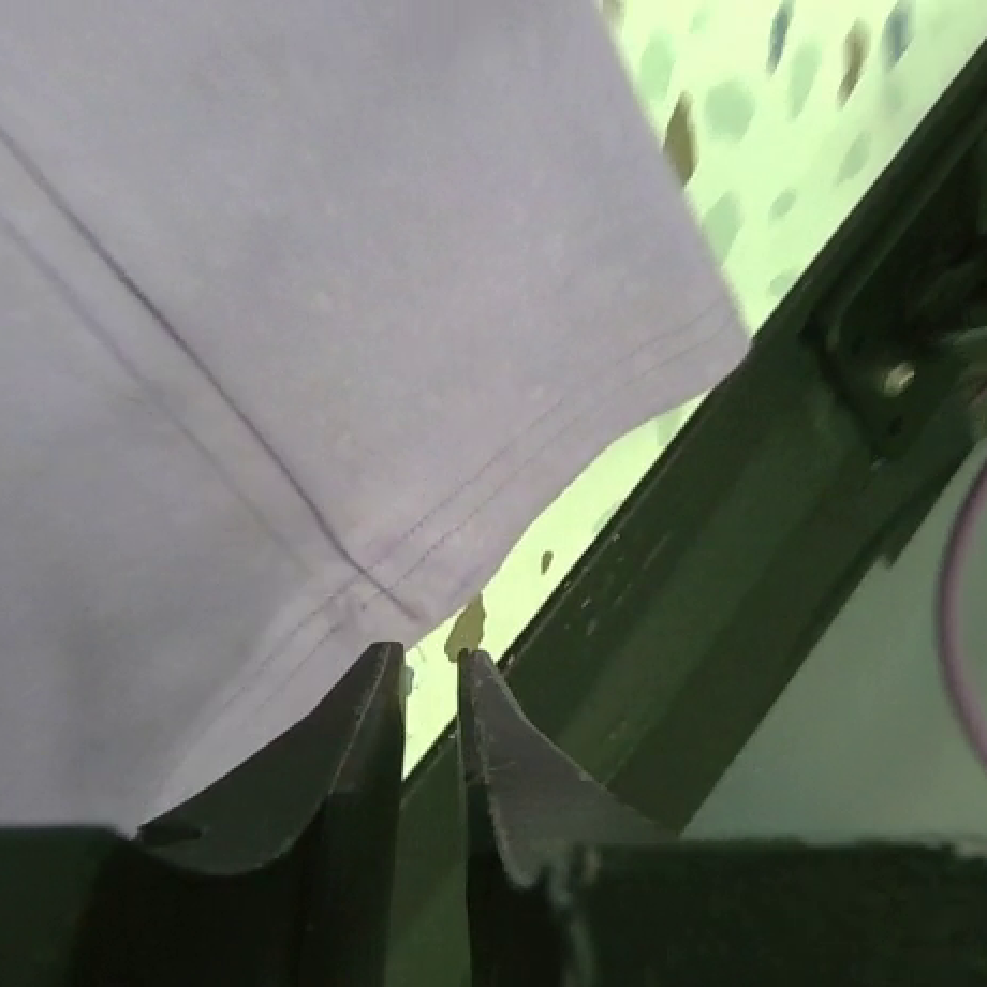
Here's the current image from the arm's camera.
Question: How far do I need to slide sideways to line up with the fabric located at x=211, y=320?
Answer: Left: 4.5 cm.

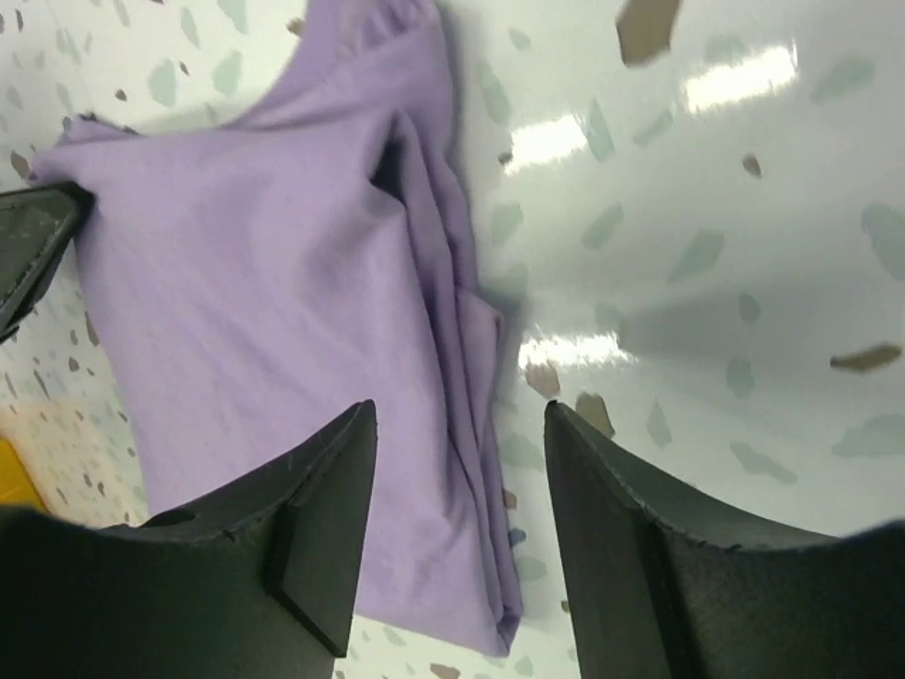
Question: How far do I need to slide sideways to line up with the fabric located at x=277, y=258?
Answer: Left: 6.2 cm.

